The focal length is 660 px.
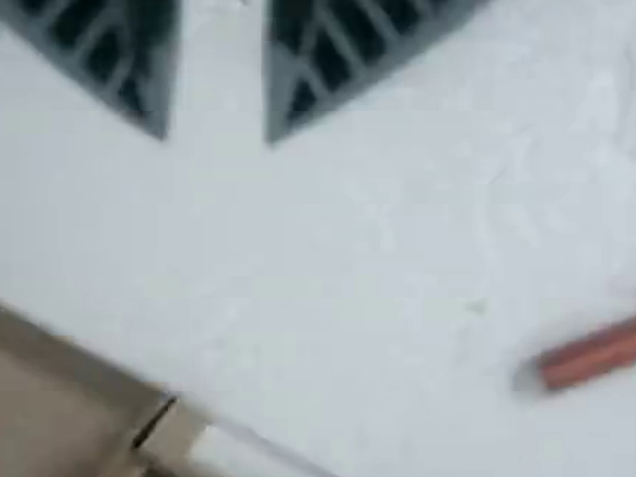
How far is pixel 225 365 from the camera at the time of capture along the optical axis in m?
0.264

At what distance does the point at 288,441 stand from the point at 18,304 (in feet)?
0.405

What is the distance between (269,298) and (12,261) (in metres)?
0.109

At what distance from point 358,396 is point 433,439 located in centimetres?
3.3

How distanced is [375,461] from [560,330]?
0.288 ft

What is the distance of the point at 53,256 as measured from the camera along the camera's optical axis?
0.277 m

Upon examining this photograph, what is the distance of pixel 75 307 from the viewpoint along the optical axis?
27.2 centimetres

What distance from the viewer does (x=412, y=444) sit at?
0.254 metres

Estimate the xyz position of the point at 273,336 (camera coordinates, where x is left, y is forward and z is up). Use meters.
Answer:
(0.018, 0.265, -0.039)

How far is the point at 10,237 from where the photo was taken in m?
0.280

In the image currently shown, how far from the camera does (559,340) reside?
256mm

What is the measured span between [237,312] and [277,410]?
0.137 ft

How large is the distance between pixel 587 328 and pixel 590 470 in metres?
0.053

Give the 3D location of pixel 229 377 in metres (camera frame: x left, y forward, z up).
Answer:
(0.035, 0.263, -0.055)

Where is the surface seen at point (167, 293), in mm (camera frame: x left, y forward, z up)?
(62, 271, -23)

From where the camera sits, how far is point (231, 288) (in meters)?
0.269

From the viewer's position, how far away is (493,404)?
25.4 centimetres

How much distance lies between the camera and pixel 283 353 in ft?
0.864
